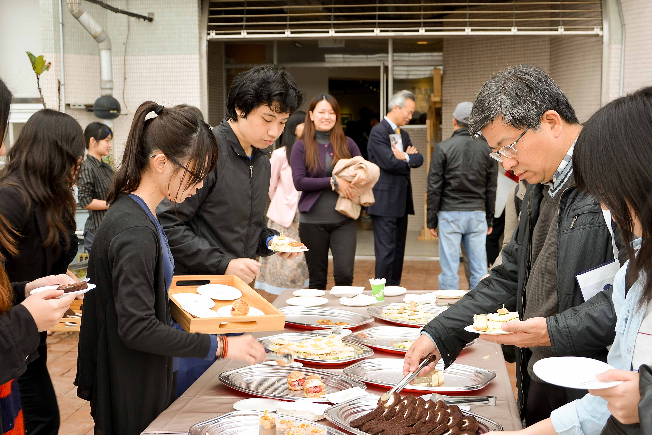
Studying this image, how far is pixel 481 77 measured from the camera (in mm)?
8871

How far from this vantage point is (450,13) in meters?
8.29

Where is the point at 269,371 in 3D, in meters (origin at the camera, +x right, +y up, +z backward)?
(-0.21, -0.58, -2.34)

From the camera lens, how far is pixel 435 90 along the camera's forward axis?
9.09 m

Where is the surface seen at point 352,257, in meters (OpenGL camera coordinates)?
(0.22, -0.33, -5.18)

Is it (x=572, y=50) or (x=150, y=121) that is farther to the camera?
(x=572, y=50)

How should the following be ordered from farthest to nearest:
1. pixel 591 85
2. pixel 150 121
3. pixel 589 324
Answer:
pixel 591 85, pixel 150 121, pixel 589 324

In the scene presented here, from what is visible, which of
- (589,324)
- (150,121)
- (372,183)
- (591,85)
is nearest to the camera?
(589,324)

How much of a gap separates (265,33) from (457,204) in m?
4.62

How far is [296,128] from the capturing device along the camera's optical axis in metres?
5.89

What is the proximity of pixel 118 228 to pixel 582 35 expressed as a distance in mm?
7369

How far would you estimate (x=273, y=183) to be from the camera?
569 centimetres

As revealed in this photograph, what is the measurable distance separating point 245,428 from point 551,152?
4.31 feet

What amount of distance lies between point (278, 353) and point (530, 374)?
913 millimetres

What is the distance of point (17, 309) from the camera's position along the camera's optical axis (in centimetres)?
152

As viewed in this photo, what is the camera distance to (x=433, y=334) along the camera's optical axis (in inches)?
88.9

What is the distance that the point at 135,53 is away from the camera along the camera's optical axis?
8.20 metres

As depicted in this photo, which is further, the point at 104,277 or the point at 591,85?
the point at 591,85

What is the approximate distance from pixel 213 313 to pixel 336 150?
11.0 ft

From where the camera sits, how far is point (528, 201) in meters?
2.26

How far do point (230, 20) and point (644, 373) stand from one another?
8.40 meters

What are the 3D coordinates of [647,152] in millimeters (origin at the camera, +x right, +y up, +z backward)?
(677, 138, -1308)
